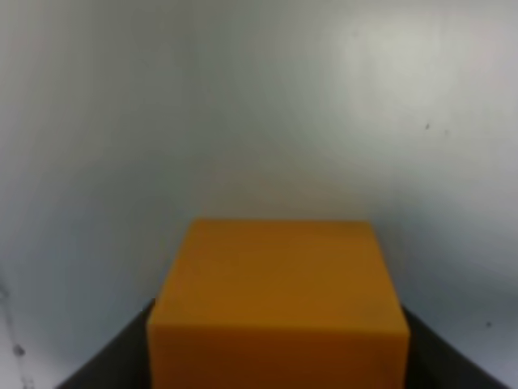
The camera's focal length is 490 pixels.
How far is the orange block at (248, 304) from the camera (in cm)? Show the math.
True size ≈ 3.9 cm
Edge pixels: (155, 304), (399, 304)
Size in the image = 399 − 155 = 244 px
Distance from the camera = focal length × true size / size in the image = 490 × 3.9 / 244 = 7.8 cm
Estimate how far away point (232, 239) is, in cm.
10.0
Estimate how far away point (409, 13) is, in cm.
9.3
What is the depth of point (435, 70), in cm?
9.6
